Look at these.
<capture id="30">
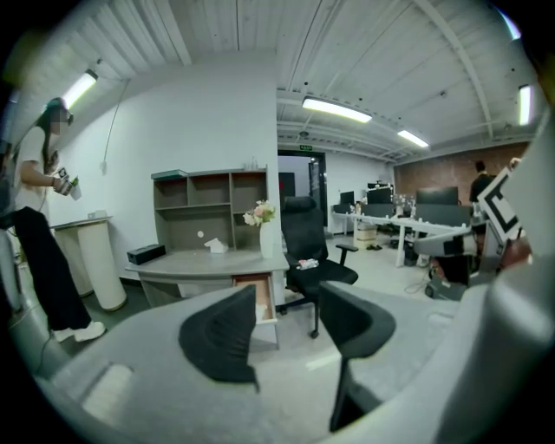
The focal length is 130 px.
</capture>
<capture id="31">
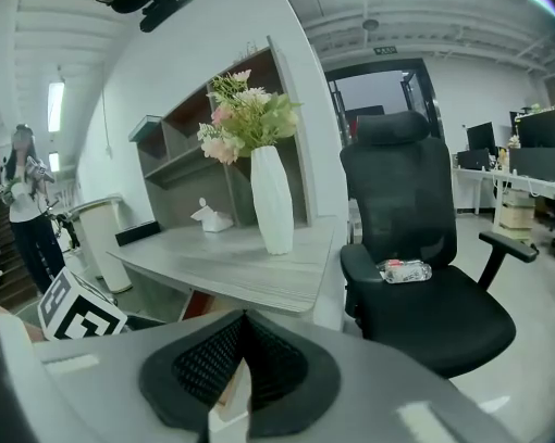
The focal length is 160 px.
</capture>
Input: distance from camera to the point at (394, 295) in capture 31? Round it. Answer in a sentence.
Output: In camera coordinates, the point at (394, 295) in capture 31 has a depth of 0.5 metres.
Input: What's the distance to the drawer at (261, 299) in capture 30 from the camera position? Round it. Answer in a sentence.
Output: The drawer at (261, 299) in capture 30 has a depth from the camera of 0.6 metres.
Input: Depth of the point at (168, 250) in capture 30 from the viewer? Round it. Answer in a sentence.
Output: The camera is separated from the point at (168, 250) in capture 30 by 0.8 metres.
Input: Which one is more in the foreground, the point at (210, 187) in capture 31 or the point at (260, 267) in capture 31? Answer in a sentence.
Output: Between the point at (210, 187) in capture 31 and the point at (260, 267) in capture 31, the lens is nearest to the point at (260, 267) in capture 31.
